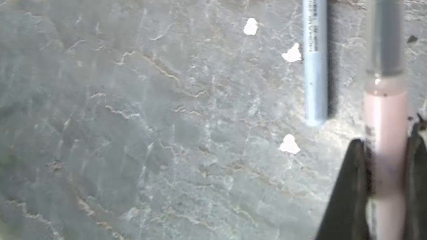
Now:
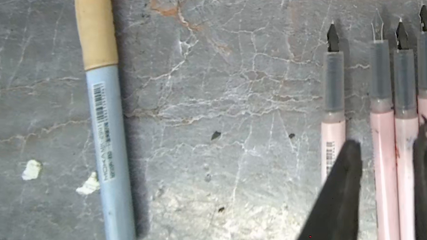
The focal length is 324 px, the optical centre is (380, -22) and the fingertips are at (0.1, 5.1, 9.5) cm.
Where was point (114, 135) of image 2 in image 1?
[319, 11]
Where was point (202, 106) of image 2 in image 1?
[400, 5]
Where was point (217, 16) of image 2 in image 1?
out of view
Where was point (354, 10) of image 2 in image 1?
out of view
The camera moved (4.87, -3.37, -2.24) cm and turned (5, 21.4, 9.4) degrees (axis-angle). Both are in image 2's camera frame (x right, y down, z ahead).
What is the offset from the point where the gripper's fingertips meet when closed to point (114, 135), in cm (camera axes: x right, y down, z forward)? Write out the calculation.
In image 1: (319, 11)
Lens distortion: small
Corrected for the turn = (319, 11) rotated by (-5, -21.4, -9.4) degrees = (186, 70)
Disparity in x = 186 - 114 = 72 px
Pixels from centre = 186 - 380 = -194 px
Depth = (focal length · move right - pixels from centre · move ahead) / disparity = (324 · 4.87 - (-194) · (-2.24)) / 72 = (1577.88 - 434.56) / 72 = 1143.32 / 72 = 15.9 cm
Right of the camera ≈ -13.2 cm
Down from the camera ≈ 7.2 cm
Offset = (right, down, depth) - fingertips = (-13.2, 7.2, 15.9) - (0.1, 5.1, 9.5) = (-13.3, 2.1, 6.4) cm
Is that point where the fingertips would close? no
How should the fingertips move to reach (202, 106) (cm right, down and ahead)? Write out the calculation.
In image 1: (400, 5)
Lens distortion: small
Corrected for the turn = (400, 5) rotated by (-5, -21.4, -9.4) degrees = (283, 42)
Disparity in x = 283 - 202 = 81 px
Pixels from centre = 283 - 380 = -97 px
Depth = (focal length · move right - pixels from centre · move ahead) / disparity = (324 · 4.87 - (-97) · (-2.24)) / 81 = (1577.88 - 217.28) / 81 = 1360.6 / 81 = 16.8 cm
Right of the camera ≈ -9.3 cm
Down from the camera ≈ 6.2 cm
Offset = (right, down, depth) - fingertips = (-9.3, 6.2, 16.8) - (0.1, 5.1, 9.5) = (-9.4, 1.1, 7.3) cm
Is that point where the fingertips would close? no
